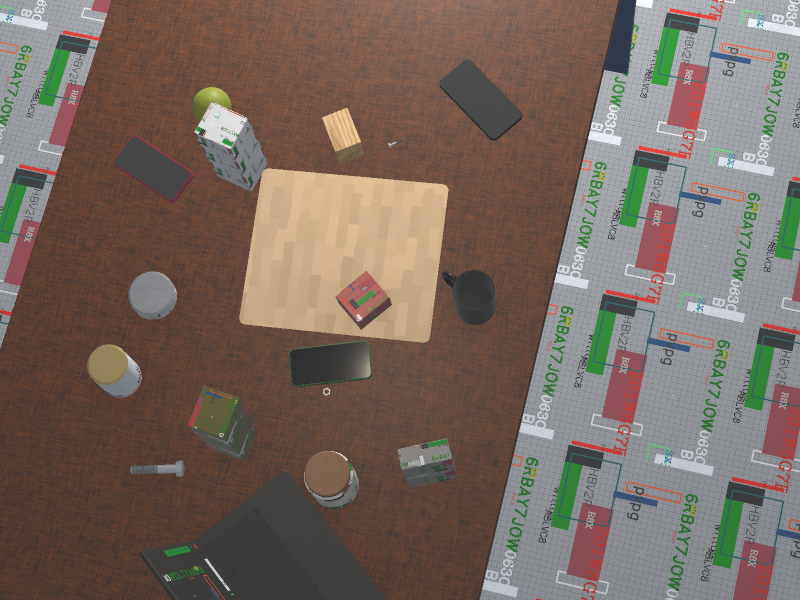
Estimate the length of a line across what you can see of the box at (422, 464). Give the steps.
Real size ≈ 8.7 cm
Edges: (401, 469), (452, 458)
Size in the image = √((452 - 401)² + (469 - 458)²) = 52 px
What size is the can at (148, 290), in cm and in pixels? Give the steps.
Real size ≈ 8.9 cm
Edges: (136, 278), (169, 311)
Size in the image = √((169 - 136)² + (311 - 278)²) = 47 px
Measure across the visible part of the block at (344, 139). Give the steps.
Real size ≈ 8.9 cm
Edges: (334, 113), (352, 158)
Size in the image = √((352 - 334)² + (158 - 113)²) = 48 px
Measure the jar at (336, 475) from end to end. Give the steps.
Real size ≈ 8.2 cm
Edges: (311, 492), (351, 466)
Size in the image = √((351 - 311)² + (492 - 466)²) = 48 px
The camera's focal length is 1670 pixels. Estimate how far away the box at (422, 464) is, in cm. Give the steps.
Distance = focal length · real size / size in the image = 1670 · 8.7 / 52 = 279.4 cm
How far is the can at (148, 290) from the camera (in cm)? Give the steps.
Distance = focal length · real size / size in the image = 1670 · 8.9 / 47 = 316.2 cm
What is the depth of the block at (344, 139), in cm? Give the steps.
Distance = focal length · real size / size in the image = 1670 · 8.9 / 48 = 309.6 cm
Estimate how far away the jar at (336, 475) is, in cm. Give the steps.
Distance = focal length · real size / size in the image = 1670 · 8.2 / 48 = 285.3 cm
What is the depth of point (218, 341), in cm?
306.7
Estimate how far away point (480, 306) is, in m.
3.039
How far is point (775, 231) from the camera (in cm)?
381.8
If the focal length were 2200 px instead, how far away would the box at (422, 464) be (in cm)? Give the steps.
Distance = focal length · real size / size in the image = 2200 · 8.7 / 52 = 368.1 cm
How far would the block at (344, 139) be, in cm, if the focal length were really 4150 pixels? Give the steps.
Distance = focal length · real size / size in the image = 4150 · 8.9 / 48 = 769.5 cm
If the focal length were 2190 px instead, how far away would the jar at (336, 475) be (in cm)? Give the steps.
Distance = focal length · real size / size in the image = 2190 · 8.2 / 48 = 374.1 cm
